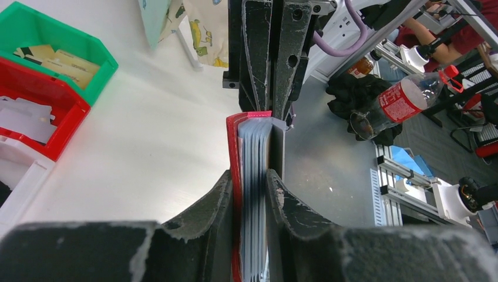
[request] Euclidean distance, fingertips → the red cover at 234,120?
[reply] About 3.2 cm
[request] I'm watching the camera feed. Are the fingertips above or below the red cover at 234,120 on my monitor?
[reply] Below
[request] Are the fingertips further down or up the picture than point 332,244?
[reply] Up
